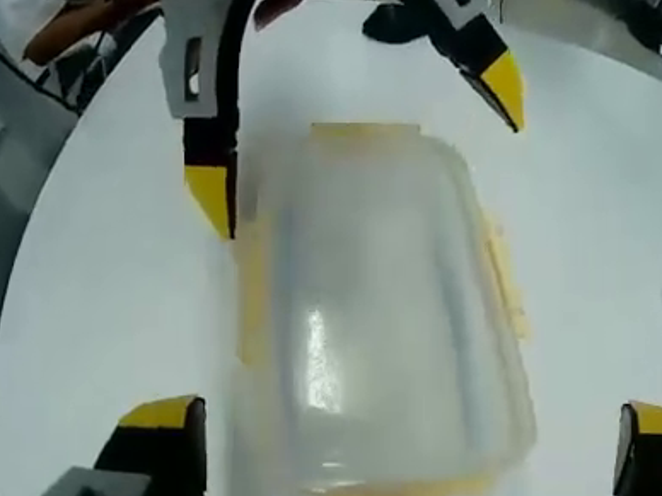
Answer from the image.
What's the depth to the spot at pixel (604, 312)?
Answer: 21.1 cm.
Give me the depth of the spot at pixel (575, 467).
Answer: 15.9 cm.
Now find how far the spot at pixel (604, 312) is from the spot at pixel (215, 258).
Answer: 28.5 cm.
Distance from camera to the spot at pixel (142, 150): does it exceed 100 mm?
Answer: Yes.
